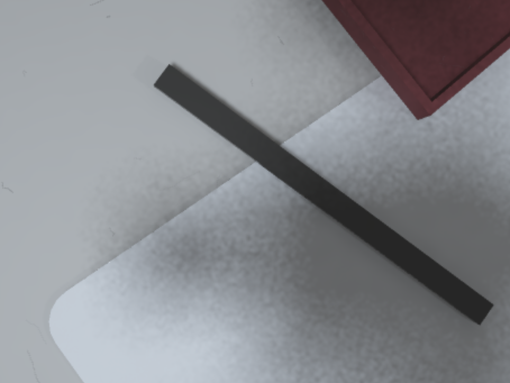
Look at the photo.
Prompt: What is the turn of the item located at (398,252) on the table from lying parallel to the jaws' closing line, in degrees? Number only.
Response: 37

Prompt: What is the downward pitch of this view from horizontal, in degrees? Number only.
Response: 85

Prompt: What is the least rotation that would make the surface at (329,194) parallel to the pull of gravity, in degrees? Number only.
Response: 90

